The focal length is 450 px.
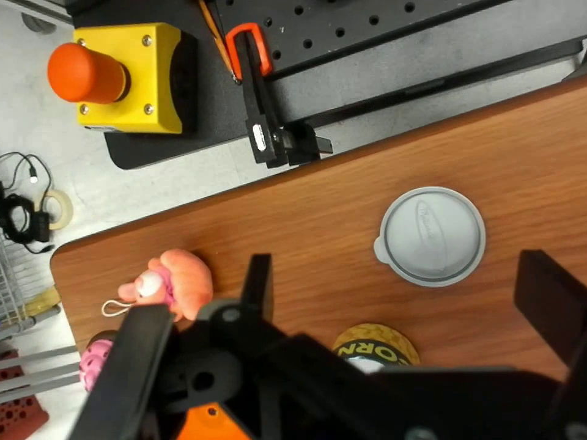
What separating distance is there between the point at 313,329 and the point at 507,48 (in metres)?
0.236

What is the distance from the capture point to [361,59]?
332 mm

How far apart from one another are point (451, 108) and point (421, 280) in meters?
0.685

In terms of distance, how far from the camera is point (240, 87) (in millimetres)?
369

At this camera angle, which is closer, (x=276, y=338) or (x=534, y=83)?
(x=276, y=338)

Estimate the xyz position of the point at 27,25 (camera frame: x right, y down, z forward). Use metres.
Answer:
(-0.683, -0.501, 1.193)

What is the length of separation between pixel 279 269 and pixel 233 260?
0.036m

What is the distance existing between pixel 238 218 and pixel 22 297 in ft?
3.949

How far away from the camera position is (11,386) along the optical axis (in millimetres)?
976

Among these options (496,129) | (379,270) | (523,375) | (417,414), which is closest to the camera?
(417,414)

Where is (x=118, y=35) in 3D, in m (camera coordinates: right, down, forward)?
(-0.126, -0.133, 0.331)

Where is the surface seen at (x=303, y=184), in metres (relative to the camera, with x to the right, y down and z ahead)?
(0.007, -0.025, 0.310)

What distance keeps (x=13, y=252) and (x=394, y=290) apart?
4.454 feet

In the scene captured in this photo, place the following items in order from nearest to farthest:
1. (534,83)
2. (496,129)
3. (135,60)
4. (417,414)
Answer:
(417,414)
(496,129)
(135,60)
(534,83)

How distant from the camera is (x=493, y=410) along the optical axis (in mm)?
83

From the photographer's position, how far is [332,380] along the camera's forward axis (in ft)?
0.277

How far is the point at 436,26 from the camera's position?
30.8cm

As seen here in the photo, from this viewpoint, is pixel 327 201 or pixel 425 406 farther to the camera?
pixel 327 201

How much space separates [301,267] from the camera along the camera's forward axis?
1.051ft

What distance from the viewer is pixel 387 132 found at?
0.924 meters

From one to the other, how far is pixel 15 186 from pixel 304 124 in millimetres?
1197

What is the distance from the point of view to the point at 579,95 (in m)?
0.248

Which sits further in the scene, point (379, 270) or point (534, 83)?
point (534, 83)
